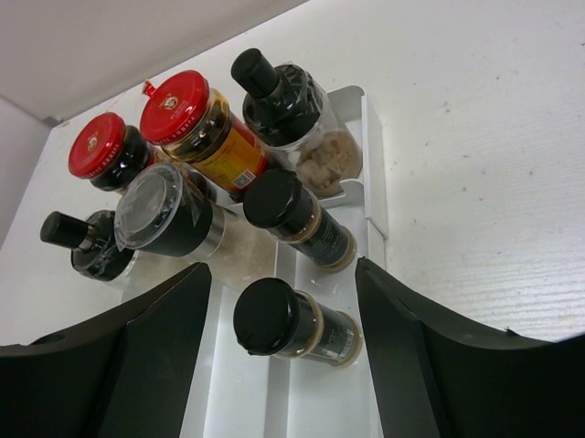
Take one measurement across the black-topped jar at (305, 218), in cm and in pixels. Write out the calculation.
Physical span ≈ 3.4 cm
Edge pixels: (282, 241), (319, 205)
Span in the image = √((319 - 282)² + (241 - 205)²) = 52 px
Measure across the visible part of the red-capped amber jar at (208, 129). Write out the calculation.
Physical span ≈ 5.8 cm
Edge pixels: (177, 160), (229, 109)
Span in the image = √((229 - 177)² + (160 - 109)²) = 73 px
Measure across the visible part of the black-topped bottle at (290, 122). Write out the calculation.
Physical span ≈ 5.6 cm
Edge pixels: (268, 144), (323, 91)
Span in the image = √((323 - 268)² + (144 - 91)²) = 76 px
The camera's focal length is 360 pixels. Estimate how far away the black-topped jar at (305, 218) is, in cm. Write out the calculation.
Depth = focal length · physical span / span in the image = 360 · 3.4 / 52 = 23.5 cm
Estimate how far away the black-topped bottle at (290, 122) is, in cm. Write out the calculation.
Depth = focal length · physical span / span in the image = 360 · 5.6 / 76 = 26.5 cm
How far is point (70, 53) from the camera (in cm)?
62.2
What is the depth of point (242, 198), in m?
0.343
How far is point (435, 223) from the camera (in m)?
0.278
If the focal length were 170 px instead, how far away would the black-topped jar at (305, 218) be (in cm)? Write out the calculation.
Depth = focal length · physical span / span in the image = 170 · 3.4 / 52 = 11.1 cm
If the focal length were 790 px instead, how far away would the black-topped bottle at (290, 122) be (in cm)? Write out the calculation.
Depth = focal length · physical span / span in the image = 790 · 5.6 / 76 = 58.2 cm
